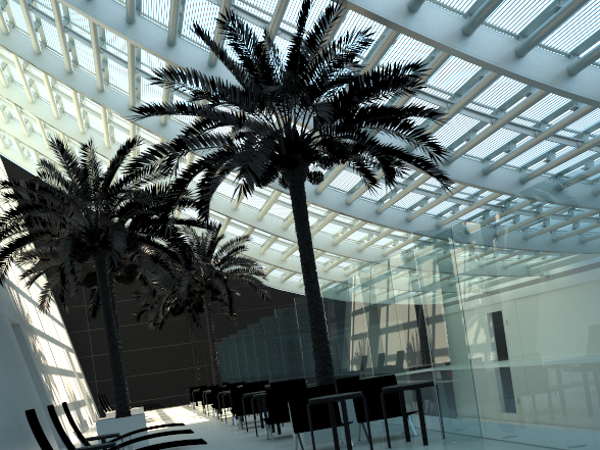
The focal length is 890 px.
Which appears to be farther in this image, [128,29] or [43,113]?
[43,113]

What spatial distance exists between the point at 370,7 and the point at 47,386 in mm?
13858

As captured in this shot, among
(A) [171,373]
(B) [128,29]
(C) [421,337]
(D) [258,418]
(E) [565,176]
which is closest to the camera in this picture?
(E) [565,176]

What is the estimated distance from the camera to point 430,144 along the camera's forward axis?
14.4m

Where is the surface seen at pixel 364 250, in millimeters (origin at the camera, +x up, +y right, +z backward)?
(-956, 2388, -32774)

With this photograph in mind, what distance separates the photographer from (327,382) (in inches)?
542

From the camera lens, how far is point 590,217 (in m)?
7.76

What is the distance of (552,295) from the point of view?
28.1 feet

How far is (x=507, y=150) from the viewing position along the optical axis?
19.6m

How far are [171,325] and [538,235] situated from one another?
36.2 metres

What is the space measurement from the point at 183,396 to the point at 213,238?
13342mm

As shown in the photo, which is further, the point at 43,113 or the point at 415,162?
the point at 43,113

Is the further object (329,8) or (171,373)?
(171,373)

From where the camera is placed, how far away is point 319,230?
30897mm

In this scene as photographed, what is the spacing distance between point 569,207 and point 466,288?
283 centimetres

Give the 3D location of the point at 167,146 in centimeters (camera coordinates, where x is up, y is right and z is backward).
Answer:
(117, -201, -1404)

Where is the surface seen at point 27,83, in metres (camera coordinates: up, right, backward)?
(4.43, -8.66, -29.68)

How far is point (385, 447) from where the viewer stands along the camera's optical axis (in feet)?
36.8

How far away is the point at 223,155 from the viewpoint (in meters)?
14.6

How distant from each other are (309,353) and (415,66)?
7428 millimetres

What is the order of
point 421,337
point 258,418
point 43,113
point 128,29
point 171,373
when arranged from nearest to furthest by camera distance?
point 421,337
point 128,29
point 258,418
point 43,113
point 171,373

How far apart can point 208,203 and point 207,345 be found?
103 feet

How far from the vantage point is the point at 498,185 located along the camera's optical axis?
68.8 feet
